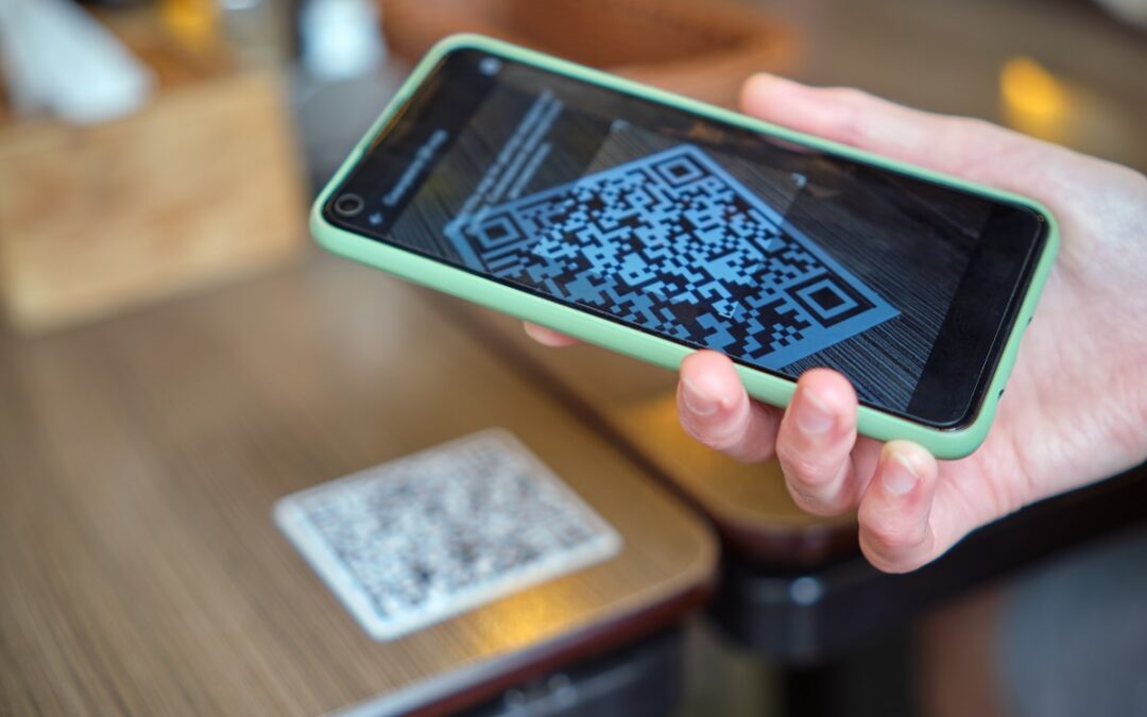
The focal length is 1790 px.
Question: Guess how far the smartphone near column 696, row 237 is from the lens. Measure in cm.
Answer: approximately 38.1 cm

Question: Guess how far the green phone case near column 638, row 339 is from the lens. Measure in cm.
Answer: approximately 36.0 cm

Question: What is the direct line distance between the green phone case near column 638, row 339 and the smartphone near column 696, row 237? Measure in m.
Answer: approximately 0.033 m

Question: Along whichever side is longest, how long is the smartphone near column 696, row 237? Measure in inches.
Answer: approximately 5.7 in

